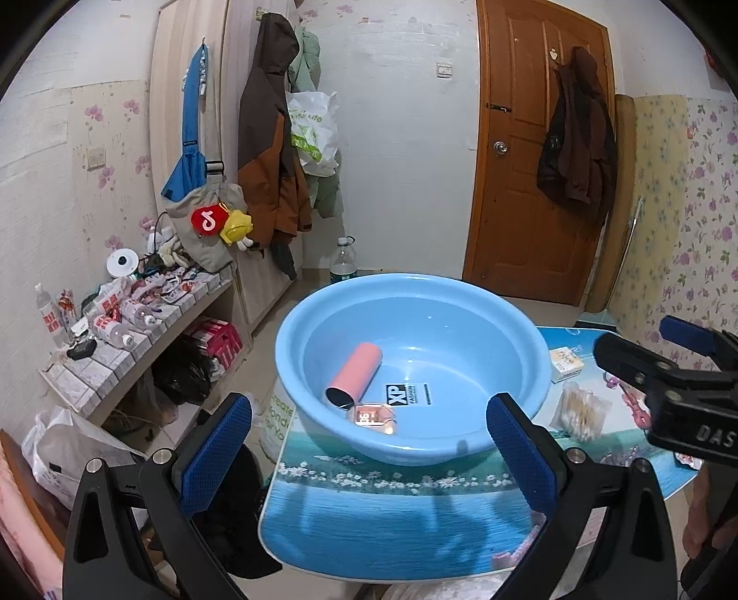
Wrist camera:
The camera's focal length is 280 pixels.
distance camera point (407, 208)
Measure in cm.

151.9

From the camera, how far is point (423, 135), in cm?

127.9

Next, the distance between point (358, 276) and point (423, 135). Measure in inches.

36.3

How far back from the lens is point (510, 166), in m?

1.265

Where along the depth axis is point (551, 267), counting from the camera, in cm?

150.7

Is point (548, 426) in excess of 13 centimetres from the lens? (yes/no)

Yes.

